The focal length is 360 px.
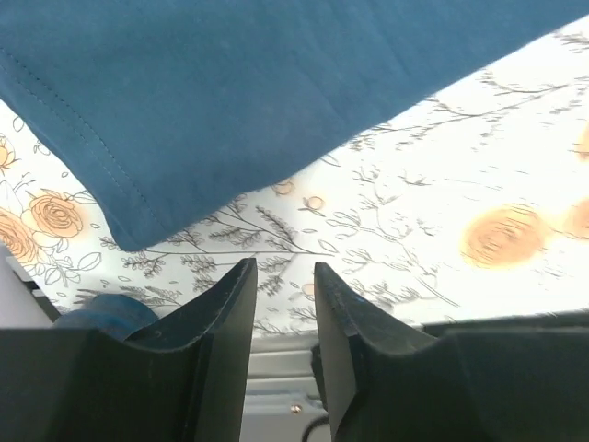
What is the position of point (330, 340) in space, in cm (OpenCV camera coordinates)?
(1.0, 2.7, 8.4)

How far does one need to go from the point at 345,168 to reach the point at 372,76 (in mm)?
39

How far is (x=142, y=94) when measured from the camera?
14.2 cm

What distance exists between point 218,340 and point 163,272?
0.141m

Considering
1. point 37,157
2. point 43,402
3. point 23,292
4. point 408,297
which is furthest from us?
point 23,292

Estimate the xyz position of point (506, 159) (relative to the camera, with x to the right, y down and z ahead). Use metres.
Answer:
(0.090, -0.026, 0.146)

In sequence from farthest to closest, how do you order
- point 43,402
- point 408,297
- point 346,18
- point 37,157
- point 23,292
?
1. point 23,292
2. point 408,297
3. point 37,157
4. point 346,18
5. point 43,402

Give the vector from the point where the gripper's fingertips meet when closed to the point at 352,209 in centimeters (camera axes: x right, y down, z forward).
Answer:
(3.2, -2.5, 1.7)

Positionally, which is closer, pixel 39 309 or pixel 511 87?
pixel 511 87

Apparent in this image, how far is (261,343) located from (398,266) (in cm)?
10.3

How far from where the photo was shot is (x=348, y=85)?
0.132 meters

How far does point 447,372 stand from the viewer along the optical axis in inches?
1.27

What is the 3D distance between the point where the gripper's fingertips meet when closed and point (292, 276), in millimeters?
45

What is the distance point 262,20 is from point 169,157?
66 mm

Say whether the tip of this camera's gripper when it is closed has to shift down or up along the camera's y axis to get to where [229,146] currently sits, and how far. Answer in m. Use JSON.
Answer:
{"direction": "up", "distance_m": 0.050}

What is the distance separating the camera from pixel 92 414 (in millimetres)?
32

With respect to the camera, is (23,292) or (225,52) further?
(23,292)

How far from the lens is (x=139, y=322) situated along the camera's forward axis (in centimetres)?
20.6

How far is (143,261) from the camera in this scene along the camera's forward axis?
0.648 ft

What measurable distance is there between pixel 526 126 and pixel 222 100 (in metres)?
0.118

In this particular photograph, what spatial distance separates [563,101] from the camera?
132 mm

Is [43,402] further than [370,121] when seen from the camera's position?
No

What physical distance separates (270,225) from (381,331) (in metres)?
0.105

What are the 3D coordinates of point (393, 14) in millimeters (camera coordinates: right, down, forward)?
(35, -70, 119)

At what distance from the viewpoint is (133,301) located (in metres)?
0.213

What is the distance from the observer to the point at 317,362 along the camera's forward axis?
23.6 centimetres

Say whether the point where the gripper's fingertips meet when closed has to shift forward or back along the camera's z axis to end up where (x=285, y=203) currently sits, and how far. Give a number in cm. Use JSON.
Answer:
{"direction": "forward", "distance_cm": 1.9}
